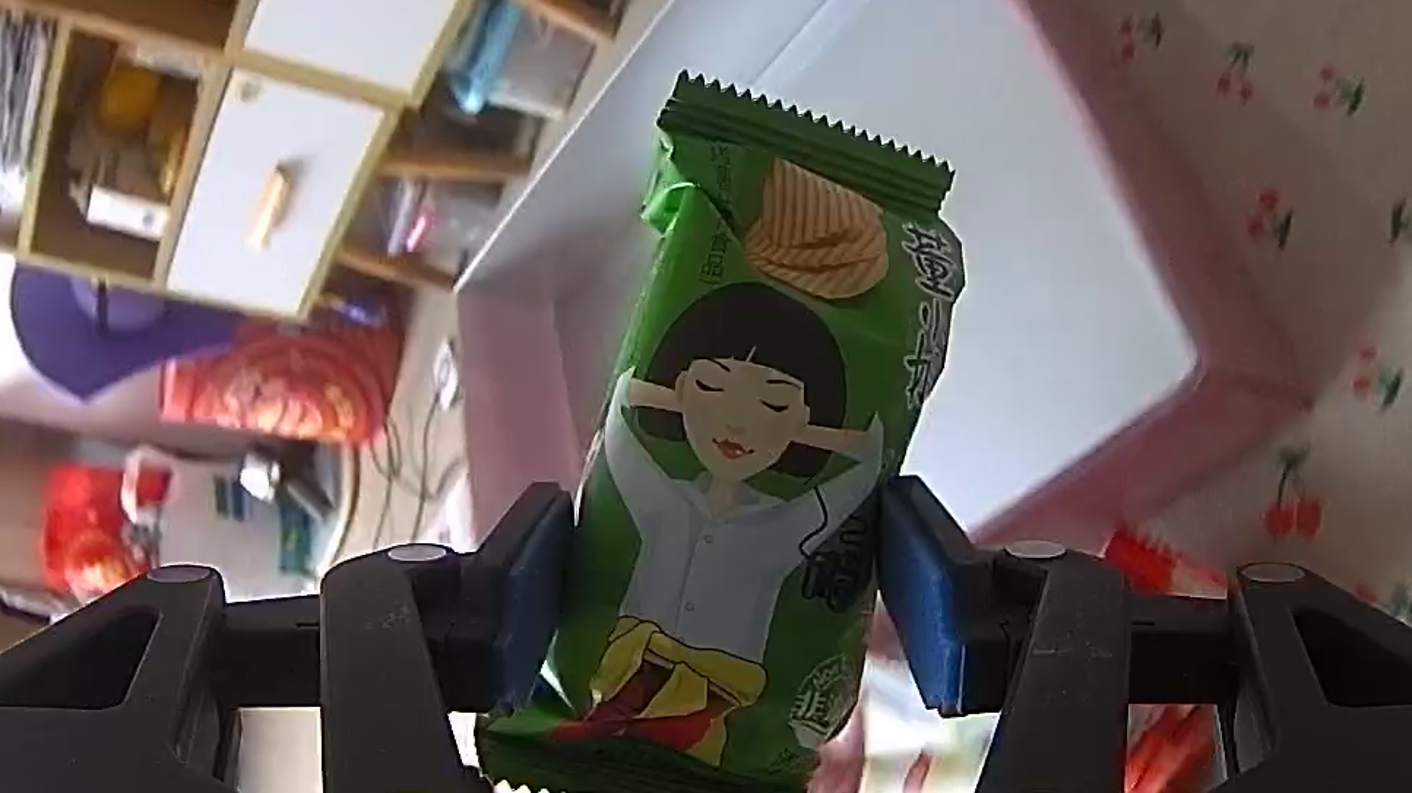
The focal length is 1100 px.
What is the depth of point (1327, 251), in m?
0.18
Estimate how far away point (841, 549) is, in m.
0.12
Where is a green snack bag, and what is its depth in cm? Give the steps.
Position in the image: (791, 319)
Edge pixels: (602, 430), (876, 511)
Span in the image = √((876 − 602)² + (511 − 430)²) = 286 px
Physical span ≈ 3.2 cm
Depth = focal length × physical span / span in the image = 1100 × 3.2 / 286 = 12.3 cm
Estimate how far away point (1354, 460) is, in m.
0.17
